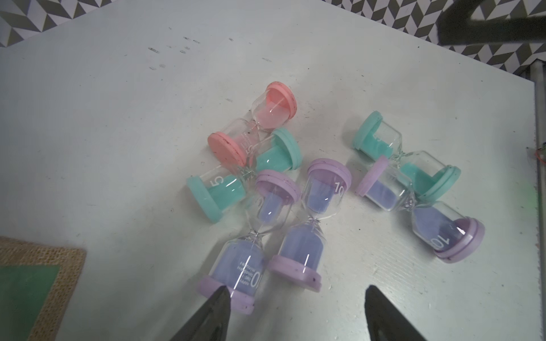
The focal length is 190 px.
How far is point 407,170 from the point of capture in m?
0.199

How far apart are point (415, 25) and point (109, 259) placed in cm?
61.2

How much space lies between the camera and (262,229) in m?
0.168

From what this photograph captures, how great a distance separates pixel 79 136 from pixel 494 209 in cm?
46.7

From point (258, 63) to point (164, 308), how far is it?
303mm

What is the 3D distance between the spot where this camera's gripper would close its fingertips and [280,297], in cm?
7.5

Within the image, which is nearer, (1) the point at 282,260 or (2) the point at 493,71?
(1) the point at 282,260

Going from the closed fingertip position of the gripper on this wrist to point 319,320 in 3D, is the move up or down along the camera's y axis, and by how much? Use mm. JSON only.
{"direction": "down", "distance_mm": 55}

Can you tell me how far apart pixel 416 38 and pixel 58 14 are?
62.5cm

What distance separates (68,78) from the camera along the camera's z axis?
0.256 m

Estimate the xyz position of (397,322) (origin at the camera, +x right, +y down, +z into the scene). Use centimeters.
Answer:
(3.9, 4.7, 6.7)

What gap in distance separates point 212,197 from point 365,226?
5.76 inches

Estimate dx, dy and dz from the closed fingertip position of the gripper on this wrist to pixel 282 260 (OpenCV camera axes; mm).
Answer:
(-2, 4, 41)

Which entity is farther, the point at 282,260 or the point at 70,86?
the point at 70,86

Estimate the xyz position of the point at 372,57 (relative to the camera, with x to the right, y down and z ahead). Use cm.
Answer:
(14.5, -19.2, 32.1)

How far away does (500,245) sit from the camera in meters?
0.190

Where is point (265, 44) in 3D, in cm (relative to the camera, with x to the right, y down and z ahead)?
(-3.3, -21.0, 31.7)

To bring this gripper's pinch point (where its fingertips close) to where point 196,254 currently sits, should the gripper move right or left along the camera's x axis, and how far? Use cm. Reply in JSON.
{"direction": "left", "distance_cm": 7.8}

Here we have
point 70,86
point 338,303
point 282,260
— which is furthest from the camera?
point 70,86

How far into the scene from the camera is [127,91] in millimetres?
251

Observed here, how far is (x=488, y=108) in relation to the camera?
0.282 m

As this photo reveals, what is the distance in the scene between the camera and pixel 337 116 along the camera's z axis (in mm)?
253

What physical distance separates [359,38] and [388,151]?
0.254 m

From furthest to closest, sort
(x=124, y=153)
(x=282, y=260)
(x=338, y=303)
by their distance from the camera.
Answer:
(x=124, y=153)
(x=338, y=303)
(x=282, y=260)

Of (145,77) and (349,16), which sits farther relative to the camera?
(349,16)

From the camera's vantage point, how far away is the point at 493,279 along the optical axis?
0.575 feet

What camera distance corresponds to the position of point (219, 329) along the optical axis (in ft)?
0.259
